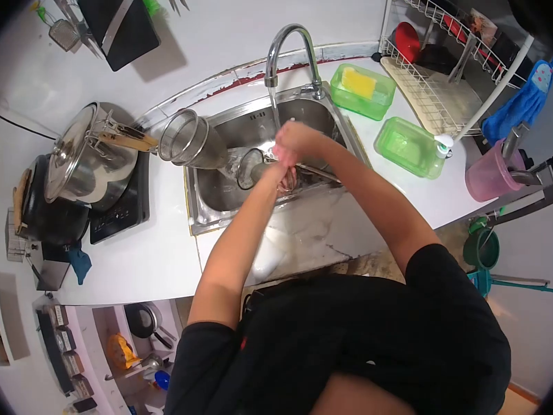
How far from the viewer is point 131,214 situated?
485 millimetres

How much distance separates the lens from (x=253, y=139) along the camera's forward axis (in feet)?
2.576

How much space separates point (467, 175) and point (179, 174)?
31.85 inches

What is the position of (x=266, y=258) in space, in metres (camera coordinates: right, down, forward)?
(-0.022, 0.110, 0.451)

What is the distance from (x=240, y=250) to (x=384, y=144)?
40.0cm

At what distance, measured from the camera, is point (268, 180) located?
0.407 metres

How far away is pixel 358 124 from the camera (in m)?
0.491

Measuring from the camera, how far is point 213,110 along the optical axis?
58.7 cm

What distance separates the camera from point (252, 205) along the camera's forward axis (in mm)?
374

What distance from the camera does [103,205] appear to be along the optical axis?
1.695 ft

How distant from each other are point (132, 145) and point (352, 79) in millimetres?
594

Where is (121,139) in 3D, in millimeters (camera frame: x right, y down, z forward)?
(-370, -170, 388)

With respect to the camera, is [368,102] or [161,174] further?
[161,174]

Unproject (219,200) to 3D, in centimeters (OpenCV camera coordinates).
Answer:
(-18.4, -2.5, 67.0)

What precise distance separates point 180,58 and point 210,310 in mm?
613

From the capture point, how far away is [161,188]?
0.558 meters

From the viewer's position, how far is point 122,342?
0.908m

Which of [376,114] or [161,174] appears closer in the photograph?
[376,114]

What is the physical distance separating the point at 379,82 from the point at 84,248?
1203 mm

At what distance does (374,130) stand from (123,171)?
0.702 meters
